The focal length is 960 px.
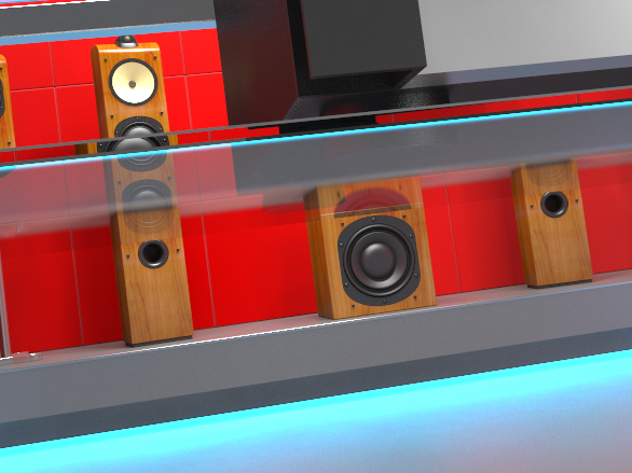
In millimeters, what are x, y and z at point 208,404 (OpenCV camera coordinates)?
(-348, 546, 3147)

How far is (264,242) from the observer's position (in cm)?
379

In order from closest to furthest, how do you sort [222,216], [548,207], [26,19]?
[222,216] → [26,19] → [548,207]

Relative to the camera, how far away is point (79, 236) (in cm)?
61

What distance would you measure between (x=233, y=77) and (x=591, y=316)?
9.08 feet

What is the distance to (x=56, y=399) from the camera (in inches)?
114

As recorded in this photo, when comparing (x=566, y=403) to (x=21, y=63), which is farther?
(x=21, y=63)

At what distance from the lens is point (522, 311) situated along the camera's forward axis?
3109 mm

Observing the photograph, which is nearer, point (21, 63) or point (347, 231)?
point (347, 231)

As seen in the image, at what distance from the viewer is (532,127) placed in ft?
1.08

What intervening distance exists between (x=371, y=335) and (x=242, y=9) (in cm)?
260

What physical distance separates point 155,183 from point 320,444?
209 cm

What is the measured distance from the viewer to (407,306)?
3.24 m

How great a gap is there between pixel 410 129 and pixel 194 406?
2.93 m

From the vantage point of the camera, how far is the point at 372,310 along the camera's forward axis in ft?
10.6

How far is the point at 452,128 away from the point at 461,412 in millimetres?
2341

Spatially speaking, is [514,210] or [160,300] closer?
[160,300]

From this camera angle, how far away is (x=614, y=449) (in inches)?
74.5

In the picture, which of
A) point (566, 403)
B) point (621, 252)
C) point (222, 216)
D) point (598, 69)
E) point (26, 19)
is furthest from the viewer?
point (621, 252)

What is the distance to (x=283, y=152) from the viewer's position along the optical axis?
12.2 inches

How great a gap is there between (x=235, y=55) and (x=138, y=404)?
2.70 metres

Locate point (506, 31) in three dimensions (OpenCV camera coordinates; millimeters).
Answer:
(65, -70, 322)

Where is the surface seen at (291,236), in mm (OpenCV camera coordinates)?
(-96, -1, 3808)
